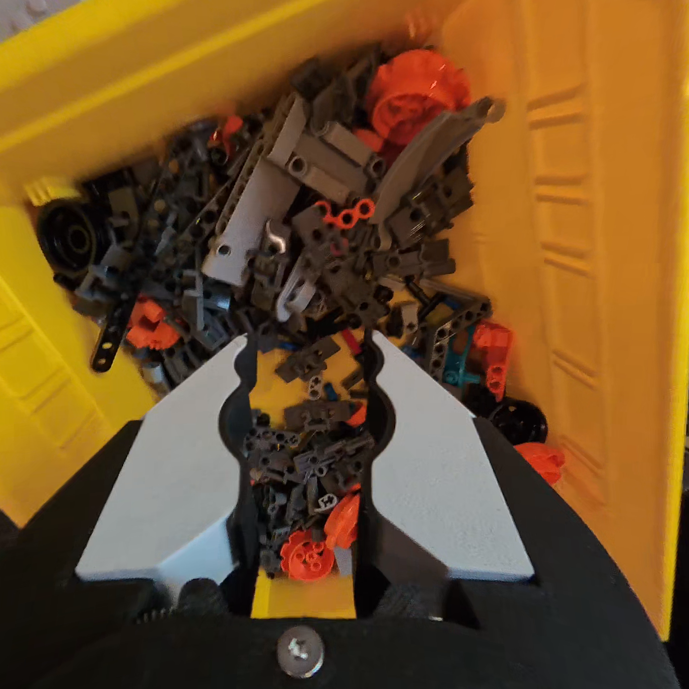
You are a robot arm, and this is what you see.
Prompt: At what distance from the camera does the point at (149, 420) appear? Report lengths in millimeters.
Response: 89

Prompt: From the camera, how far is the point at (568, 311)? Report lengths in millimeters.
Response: 159

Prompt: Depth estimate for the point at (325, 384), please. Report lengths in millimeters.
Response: 226

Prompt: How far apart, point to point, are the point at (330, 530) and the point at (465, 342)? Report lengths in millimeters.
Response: 133

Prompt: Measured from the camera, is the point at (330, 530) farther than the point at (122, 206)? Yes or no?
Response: Yes

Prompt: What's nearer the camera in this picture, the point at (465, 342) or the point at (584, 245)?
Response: point at (584, 245)

